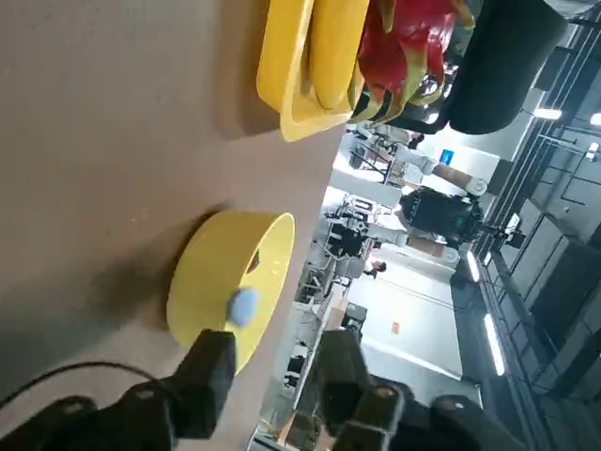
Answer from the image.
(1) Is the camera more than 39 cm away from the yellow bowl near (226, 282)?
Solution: nope
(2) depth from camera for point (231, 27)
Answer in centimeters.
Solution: 19.0 cm
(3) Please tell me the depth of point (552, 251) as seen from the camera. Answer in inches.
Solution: 213.3 in
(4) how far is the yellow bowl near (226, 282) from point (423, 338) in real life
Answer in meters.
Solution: 6.664 m
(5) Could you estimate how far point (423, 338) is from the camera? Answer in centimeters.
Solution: 624.3 cm
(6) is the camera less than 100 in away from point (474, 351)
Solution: nope
